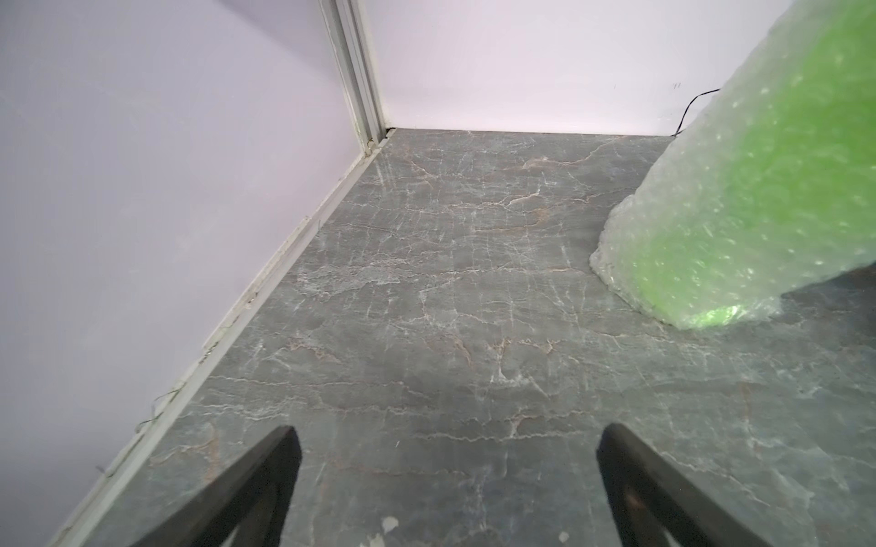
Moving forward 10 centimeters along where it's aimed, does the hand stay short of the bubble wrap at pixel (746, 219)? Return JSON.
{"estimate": false}
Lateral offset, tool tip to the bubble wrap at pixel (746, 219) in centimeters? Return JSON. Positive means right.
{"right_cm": 13}
